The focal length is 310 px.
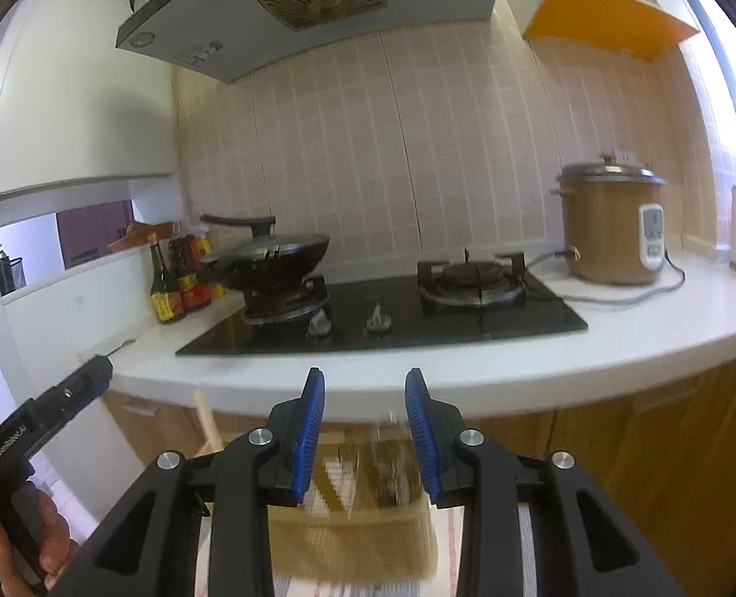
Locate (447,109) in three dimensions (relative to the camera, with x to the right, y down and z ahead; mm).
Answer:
(221, -524, 725)

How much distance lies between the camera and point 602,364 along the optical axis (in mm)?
275

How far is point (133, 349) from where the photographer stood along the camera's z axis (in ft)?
2.004

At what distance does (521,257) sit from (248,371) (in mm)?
542

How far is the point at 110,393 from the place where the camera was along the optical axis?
0.538 meters

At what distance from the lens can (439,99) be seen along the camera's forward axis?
2.359ft

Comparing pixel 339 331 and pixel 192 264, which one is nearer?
pixel 339 331

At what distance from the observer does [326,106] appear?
2.579ft

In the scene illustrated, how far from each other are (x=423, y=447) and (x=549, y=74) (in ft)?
3.344

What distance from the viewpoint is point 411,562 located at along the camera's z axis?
0.175 m

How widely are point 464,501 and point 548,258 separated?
2.694 ft

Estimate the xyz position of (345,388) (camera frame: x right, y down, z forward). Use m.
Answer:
(-0.026, 0.104, 0.351)

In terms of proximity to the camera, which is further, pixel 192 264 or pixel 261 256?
pixel 192 264

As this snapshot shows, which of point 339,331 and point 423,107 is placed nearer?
point 339,331

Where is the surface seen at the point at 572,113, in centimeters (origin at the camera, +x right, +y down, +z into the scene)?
(59.4, -54.4, 63.6)

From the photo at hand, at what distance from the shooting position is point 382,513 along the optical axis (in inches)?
5.77

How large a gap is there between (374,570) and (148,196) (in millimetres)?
1348

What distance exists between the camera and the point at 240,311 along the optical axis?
0.744 m

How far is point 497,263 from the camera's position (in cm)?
57.7

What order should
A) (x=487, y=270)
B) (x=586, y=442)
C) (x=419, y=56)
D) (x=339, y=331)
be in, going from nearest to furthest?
(x=586, y=442)
(x=339, y=331)
(x=487, y=270)
(x=419, y=56)

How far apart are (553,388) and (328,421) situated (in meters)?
0.274

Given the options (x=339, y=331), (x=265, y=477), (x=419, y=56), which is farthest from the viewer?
(x=419, y=56)

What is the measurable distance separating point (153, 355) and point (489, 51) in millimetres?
1176
